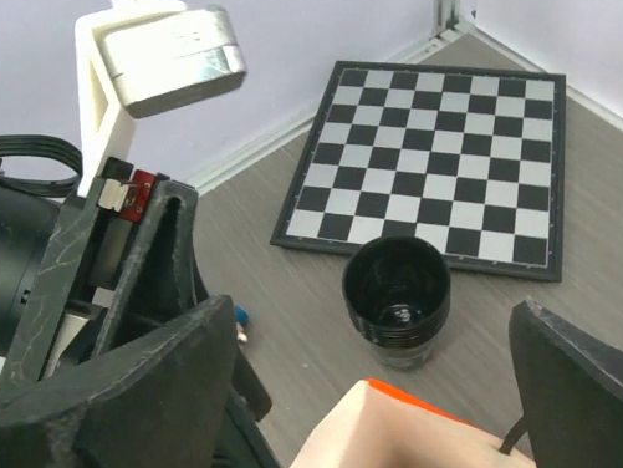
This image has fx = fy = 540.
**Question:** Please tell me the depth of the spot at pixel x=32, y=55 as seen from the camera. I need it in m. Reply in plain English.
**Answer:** About 0.563 m from the camera.

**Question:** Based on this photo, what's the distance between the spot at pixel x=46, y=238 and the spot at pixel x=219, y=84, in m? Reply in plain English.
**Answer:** It comes to 0.074 m.

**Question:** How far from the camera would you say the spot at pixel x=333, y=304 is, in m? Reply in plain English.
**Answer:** About 0.578 m.

